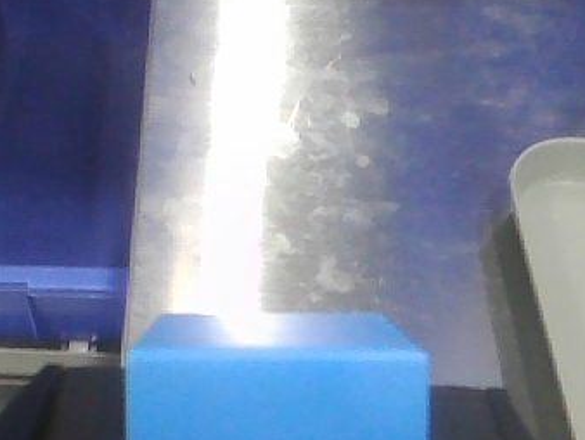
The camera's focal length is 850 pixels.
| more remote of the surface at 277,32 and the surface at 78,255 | the surface at 78,255 |
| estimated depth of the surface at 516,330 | 31.7 cm |
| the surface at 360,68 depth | 40.2 cm |
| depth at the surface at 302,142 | 36.4 cm |
